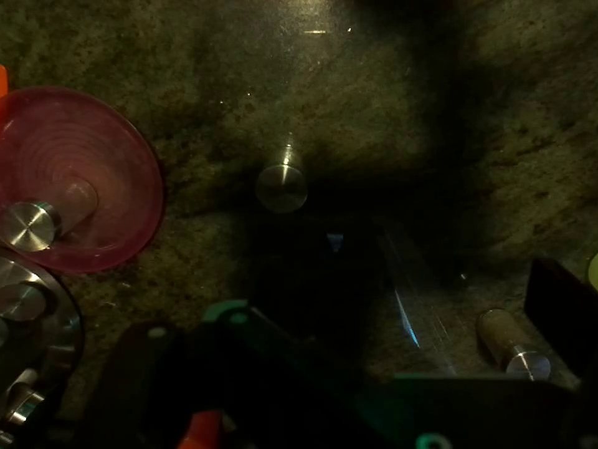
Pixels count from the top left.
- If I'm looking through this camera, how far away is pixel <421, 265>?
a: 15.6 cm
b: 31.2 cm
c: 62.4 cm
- b
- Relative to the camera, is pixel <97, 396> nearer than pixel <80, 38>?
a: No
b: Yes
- b
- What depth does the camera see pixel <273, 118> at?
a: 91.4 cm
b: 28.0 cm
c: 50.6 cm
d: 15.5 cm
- b
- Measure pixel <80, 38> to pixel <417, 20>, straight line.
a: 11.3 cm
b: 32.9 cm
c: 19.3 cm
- c
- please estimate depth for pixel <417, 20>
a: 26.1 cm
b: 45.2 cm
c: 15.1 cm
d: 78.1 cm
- a
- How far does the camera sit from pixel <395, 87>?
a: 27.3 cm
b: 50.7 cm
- a
